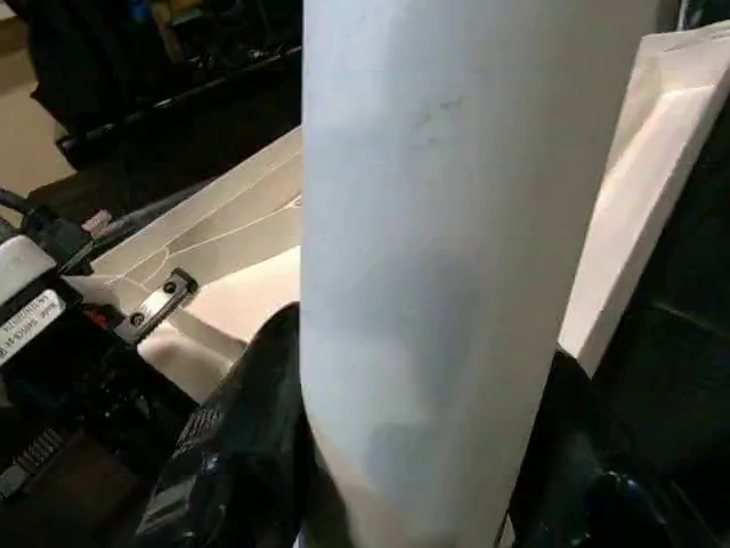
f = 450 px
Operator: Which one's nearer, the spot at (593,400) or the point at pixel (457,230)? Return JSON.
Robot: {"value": "point at pixel (457,230)"}
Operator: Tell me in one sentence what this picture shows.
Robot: A close-up view shows a large, smooth white object between black gripper parts, with a cream-coloured tray-like structure behind it and dark equipment to the left.
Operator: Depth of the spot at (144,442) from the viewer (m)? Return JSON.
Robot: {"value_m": 0.195}
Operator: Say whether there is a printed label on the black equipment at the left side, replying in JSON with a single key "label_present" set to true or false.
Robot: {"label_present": true}
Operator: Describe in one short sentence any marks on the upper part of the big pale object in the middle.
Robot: It has a few small, faint dark smudges on an otherwise smooth surface.
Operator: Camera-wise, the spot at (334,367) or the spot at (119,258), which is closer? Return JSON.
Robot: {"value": "spot at (334,367)"}
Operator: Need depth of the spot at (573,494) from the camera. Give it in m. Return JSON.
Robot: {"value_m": 0.064}
